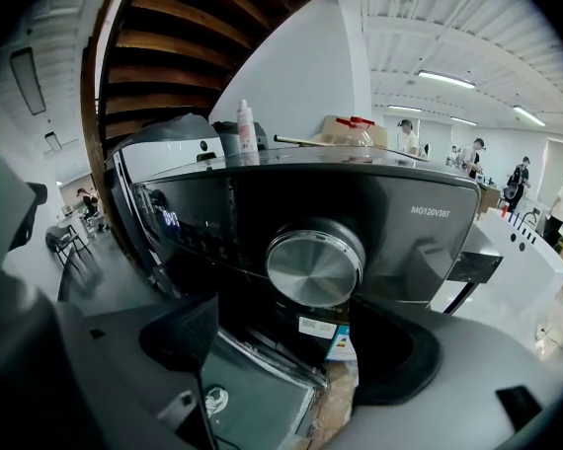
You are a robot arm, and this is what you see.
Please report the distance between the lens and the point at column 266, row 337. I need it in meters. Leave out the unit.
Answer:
0.168
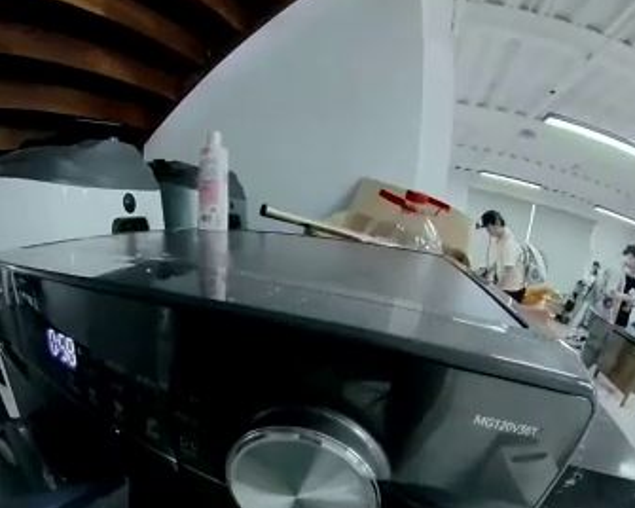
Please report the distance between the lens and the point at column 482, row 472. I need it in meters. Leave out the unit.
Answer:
0.087
